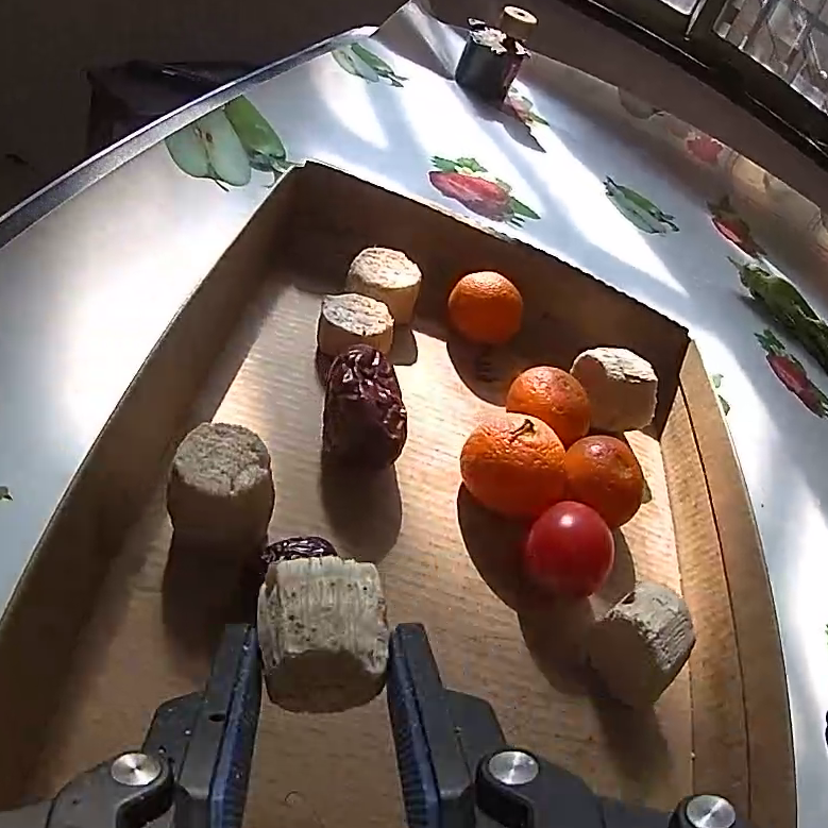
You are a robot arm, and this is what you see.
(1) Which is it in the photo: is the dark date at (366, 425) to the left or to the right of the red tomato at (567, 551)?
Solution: Left
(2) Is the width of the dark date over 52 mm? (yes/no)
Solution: No
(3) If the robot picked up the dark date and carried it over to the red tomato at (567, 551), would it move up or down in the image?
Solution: Down
